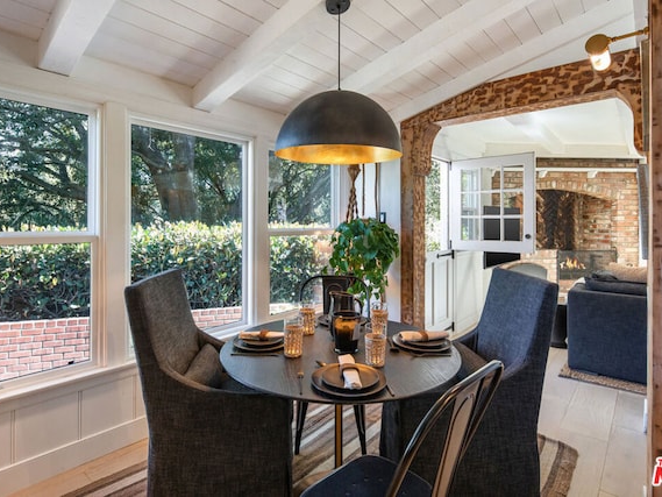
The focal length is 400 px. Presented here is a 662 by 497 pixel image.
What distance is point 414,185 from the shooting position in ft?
11.6

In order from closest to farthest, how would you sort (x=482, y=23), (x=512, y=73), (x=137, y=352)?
(x=137, y=352), (x=482, y=23), (x=512, y=73)

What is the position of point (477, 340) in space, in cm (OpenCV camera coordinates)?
(79, 50, 214)

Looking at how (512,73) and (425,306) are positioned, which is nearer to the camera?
(512,73)

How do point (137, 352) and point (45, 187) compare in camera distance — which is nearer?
point (137, 352)

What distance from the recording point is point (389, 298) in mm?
3608

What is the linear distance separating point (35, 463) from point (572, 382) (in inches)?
145

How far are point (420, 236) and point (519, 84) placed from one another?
4.67 ft

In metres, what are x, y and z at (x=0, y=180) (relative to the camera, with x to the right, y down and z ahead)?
(-1.62, -0.33, 1.97)

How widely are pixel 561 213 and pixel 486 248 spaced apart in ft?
9.47

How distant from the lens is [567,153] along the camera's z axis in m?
5.81

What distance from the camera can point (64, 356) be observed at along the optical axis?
2193 mm

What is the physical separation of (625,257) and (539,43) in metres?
4.97

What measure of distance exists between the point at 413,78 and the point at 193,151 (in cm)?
175

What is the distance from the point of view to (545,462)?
214cm

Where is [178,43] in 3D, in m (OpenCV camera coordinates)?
(-0.83, -1.11, 2.18)

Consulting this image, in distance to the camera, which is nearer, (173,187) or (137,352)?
(137,352)

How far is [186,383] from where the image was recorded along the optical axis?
1.56 metres

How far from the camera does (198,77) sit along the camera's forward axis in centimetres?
253

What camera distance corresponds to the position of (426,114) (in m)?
3.46

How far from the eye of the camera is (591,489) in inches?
76.0

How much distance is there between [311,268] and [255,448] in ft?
6.83

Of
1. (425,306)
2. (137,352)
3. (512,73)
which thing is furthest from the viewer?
(425,306)
